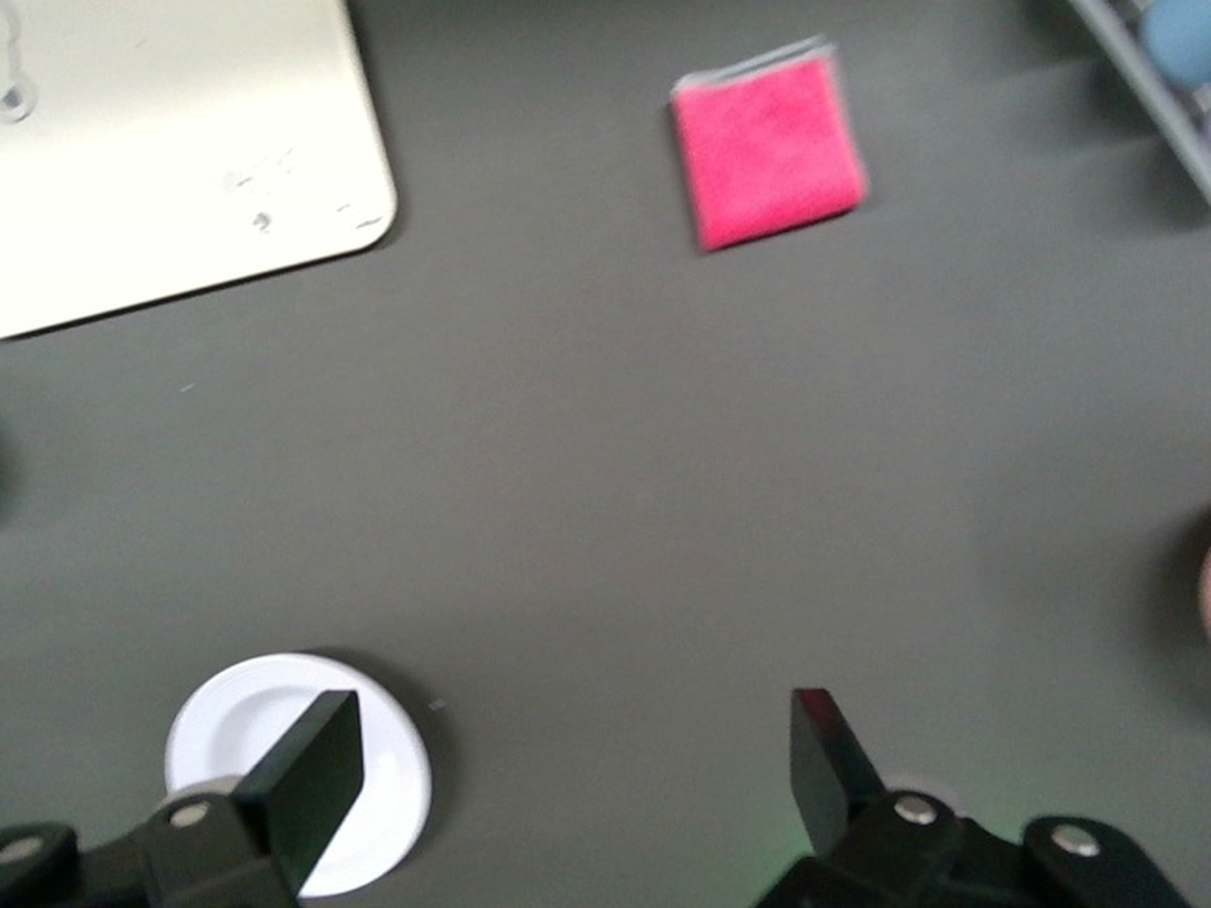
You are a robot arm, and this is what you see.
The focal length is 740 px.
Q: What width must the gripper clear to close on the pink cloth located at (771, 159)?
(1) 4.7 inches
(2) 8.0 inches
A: (1) 4.7 inches
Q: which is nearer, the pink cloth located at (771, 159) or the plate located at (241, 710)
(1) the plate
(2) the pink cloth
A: (2) the pink cloth
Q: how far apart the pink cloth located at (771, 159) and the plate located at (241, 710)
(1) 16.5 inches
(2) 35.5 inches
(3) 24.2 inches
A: (3) 24.2 inches
